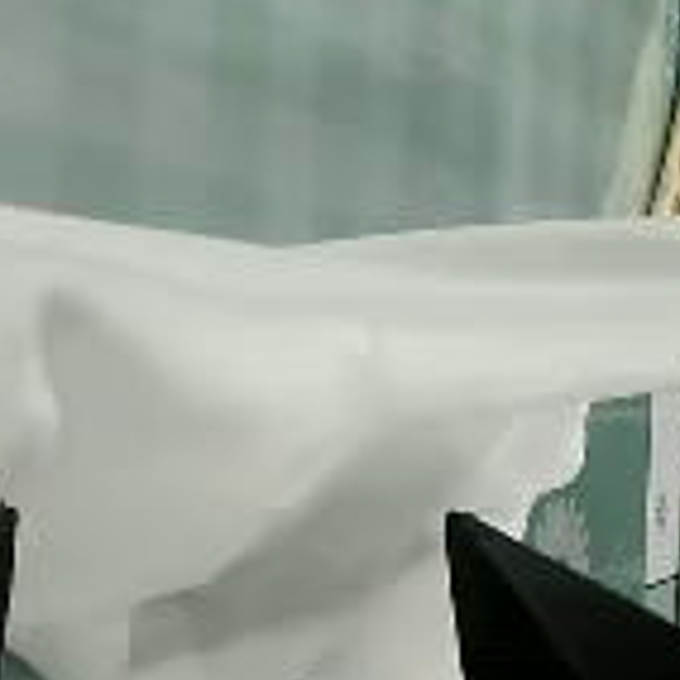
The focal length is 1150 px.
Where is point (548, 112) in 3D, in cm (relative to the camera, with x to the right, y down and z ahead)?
(13.0, -14.3, 74.1)

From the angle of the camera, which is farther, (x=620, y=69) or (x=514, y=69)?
(x=620, y=69)

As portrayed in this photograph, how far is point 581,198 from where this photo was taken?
31.30 inches

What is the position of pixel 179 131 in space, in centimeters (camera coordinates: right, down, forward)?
(-6.1, -8.0, 43.9)

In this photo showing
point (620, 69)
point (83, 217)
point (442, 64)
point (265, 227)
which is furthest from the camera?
point (620, 69)

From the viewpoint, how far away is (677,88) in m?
0.956

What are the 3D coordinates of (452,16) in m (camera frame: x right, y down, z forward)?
(0.060, -0.173, 0.628)

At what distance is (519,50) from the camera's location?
2.303 ft

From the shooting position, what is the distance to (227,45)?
0.464 meters

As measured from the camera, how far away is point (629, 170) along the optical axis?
87.2cm

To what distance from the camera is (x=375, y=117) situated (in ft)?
1.846

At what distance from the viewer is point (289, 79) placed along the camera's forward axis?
0.501 m

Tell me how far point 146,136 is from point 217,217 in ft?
0.166

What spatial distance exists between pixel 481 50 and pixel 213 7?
24.2cm

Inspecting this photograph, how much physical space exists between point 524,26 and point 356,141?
21.0 centimetres

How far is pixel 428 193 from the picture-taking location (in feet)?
2.000

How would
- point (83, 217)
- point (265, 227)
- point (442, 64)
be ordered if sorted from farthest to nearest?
point (442, 64) > point (265, 227) > point (83, 217)

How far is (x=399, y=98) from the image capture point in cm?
58.2

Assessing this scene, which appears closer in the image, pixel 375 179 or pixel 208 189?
pixel 208 189

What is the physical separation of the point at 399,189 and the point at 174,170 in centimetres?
17.4

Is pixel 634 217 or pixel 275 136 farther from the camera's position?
pixel 634 217

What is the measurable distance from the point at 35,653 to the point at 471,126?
0.395 m

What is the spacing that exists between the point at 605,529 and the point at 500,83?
1.131 feet
